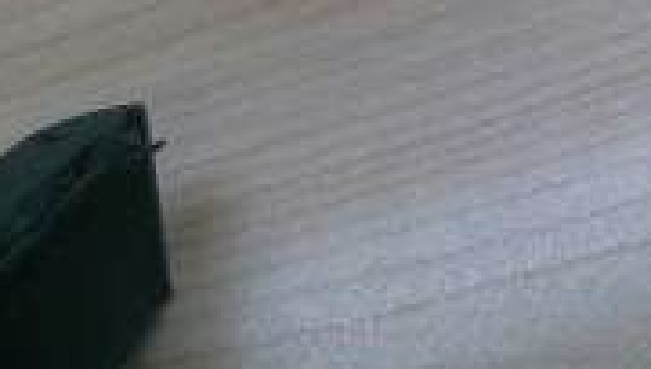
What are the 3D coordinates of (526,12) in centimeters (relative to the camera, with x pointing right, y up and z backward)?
(2.9, 2.5, -11.0)

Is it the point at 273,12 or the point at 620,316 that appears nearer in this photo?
the point at 620,316

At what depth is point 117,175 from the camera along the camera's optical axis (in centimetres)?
8.1

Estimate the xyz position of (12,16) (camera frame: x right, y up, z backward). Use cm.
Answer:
(-4.6, 2.5, -12.4)

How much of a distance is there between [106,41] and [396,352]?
62mm

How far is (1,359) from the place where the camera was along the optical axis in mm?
69

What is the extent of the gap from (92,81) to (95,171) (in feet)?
0.14

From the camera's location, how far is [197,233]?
0.352 feet

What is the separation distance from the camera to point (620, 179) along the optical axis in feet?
0.33

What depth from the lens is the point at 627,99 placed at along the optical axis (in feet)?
0.34

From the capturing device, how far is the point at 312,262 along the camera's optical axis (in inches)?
4.07

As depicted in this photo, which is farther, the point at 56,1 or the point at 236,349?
the point at 56,1

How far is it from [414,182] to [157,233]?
0.03 m

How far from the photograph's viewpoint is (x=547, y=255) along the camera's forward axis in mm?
98

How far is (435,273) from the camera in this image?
100mm

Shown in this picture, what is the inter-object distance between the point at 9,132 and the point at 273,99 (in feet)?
0.12

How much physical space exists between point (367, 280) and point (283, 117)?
1.01 inches

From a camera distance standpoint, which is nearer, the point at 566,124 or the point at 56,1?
the point at 566,124

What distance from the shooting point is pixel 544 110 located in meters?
0.10

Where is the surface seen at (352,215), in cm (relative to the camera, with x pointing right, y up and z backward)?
(0.4, -0.4, -10.4)
